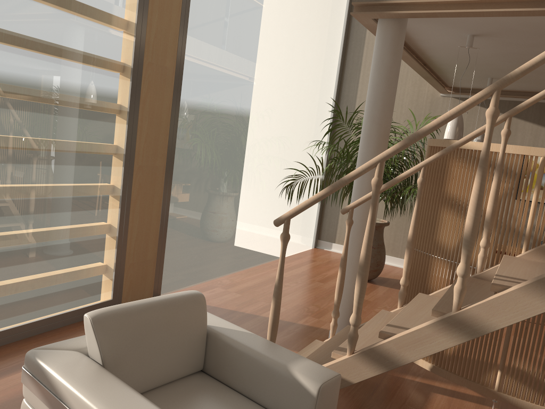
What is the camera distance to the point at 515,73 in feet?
5.94

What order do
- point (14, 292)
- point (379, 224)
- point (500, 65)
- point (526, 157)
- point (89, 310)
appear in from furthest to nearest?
point (379, 224) → point (500, 65) → point (89, 310) → point (14, 292) → point (526, 157)

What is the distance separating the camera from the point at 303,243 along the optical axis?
22.2ft

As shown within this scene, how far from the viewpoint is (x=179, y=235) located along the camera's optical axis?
4.32 meters

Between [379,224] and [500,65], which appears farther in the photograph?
[379,224]

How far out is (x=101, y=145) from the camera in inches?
133

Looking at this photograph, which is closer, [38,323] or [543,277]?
[543,277]

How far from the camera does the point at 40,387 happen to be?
5.62 feet

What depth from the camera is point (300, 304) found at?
4474 mm

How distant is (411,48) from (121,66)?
99.2 inches

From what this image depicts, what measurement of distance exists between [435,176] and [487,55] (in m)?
1.68

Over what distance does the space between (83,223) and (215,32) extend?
209 centimetres

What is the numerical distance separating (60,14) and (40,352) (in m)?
2.13

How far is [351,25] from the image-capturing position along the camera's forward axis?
679 cm

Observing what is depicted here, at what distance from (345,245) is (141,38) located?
214cm

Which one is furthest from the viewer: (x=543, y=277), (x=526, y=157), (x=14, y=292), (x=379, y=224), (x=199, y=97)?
(x=379, y=224)

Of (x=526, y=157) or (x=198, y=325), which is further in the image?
(x=526, y=157)

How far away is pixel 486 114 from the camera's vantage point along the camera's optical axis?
187cm

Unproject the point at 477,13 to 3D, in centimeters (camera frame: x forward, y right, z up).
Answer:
(286, 124, 116)

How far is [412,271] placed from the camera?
3.35m

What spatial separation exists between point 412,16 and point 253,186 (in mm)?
2697

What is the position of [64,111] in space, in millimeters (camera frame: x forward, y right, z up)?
(3064, -1353, 606)

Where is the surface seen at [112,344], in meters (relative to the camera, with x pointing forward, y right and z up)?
(1.81, -0.62, -0.54)
